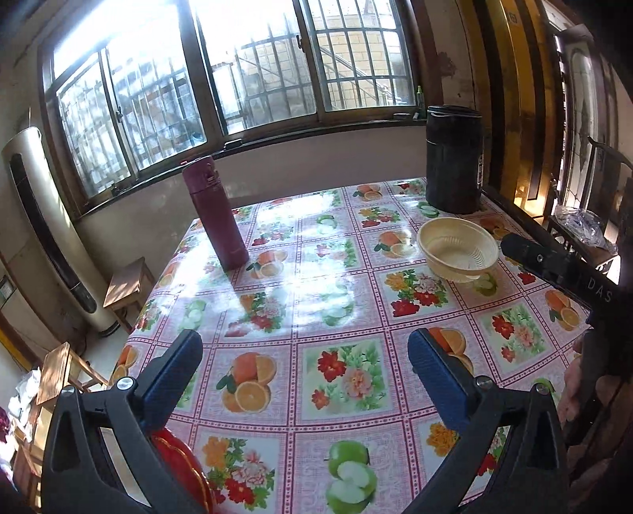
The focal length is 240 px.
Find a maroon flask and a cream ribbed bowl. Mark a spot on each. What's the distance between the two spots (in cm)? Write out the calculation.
Maroon flask: pixel (201, 175), depth ≈ 36.4 cm
Cream ribbed bowl: pixel (460, 250), depth ≈ 38.1 cm
Gap across the image ≈ 47.3 cm
Depth gap = 38.1 - 36.4 = 1.7 cm
Distance = √(gap across the image² + depth gap²) = √(47.3² + 1.7²) = 47.3 cm
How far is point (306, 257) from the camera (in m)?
0.464
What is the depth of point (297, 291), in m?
0.395
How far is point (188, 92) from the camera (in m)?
1.072
